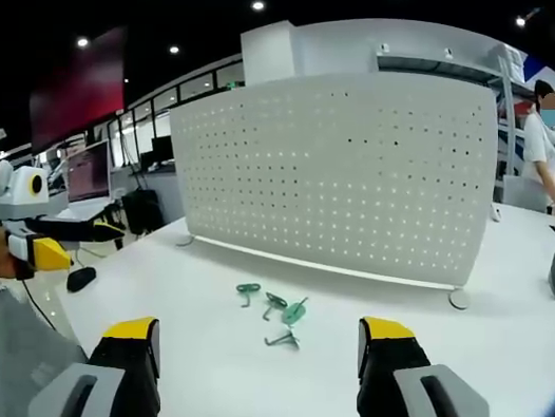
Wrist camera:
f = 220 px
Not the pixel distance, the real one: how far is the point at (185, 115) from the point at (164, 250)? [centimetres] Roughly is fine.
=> approximately 37 centimeters
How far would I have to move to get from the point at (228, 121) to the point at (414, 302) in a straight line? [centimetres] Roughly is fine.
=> approximately 50 centimeters
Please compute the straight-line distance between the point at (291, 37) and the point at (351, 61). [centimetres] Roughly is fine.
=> approximately 79 centimeters
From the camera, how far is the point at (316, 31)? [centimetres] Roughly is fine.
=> approximately 218 centimeters
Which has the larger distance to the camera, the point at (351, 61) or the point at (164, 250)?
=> the point at (351, 61)
